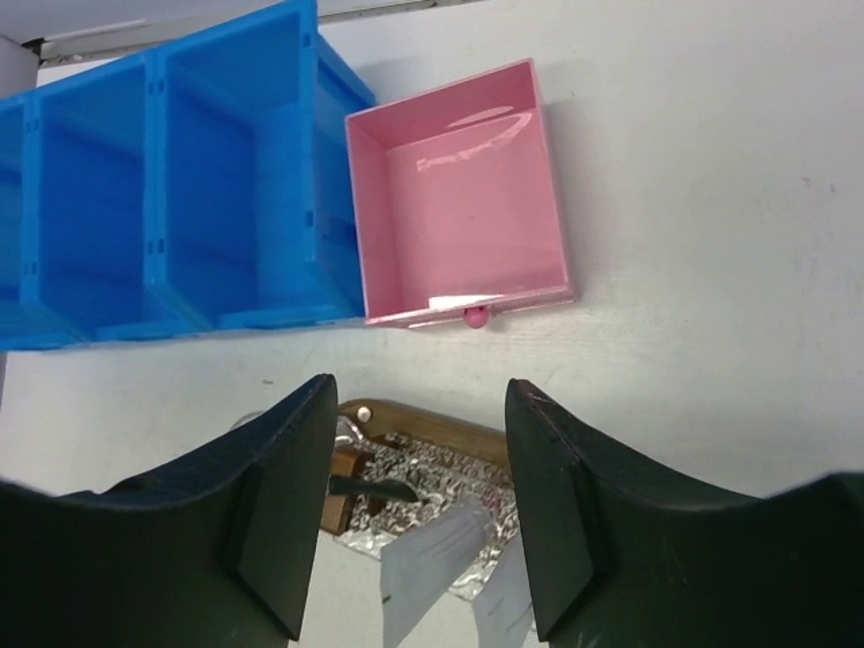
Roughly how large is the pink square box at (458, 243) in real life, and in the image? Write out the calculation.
Actual size ≈ 17.8 cm
Edges: (434, 91), (472, 325)
Size in the image = sqrt((472 - 434)^2 + (325 - 91)^2) = 237 px
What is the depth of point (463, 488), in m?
0.341
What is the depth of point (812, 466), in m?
0.352
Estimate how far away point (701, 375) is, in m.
0.380
